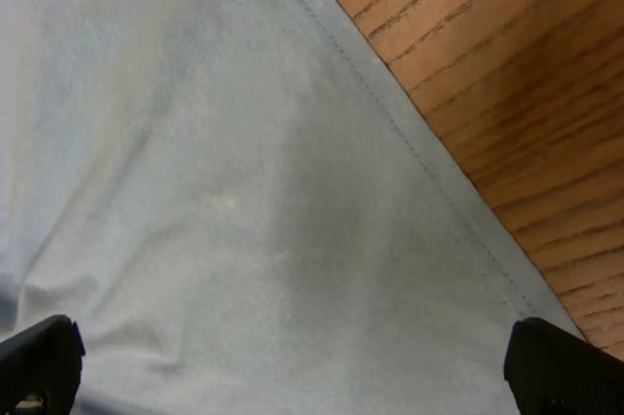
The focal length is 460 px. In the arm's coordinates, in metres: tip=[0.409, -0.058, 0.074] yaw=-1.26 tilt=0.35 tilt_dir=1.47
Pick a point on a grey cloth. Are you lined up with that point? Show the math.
Grey cloth: pixel (177, 179)
Spot straight below the gripper: (365, 207)
Error right in the picture ≈ -0.081 m
Error up in the picture ≈ 0.002 m
Picture right, in the arm's axes = (cos(yaw), sin(yaw)) = (cos(-1.26), sin(-1.26)) = (0.306, -0.952)
Picture up, in the arm's axes = (-sin(yaw), cos(yaw)) = (0.952, 0.306)
Move = error right · picture right + error up · picture up = -0.081 · (0.306, -0.952) + 0.002 · (0.952, 0.306) = (-0.023, 0.078) m
Target = tip + move = (0.409, -0.058) + (-0.023, 0.078) = (0.386, 0.020) m
Length of the move = √((-0.023)² + 0.078²) = 0.081 m
Lined up (within 0.02 m)? 0.081 ≥ 0.02, so no
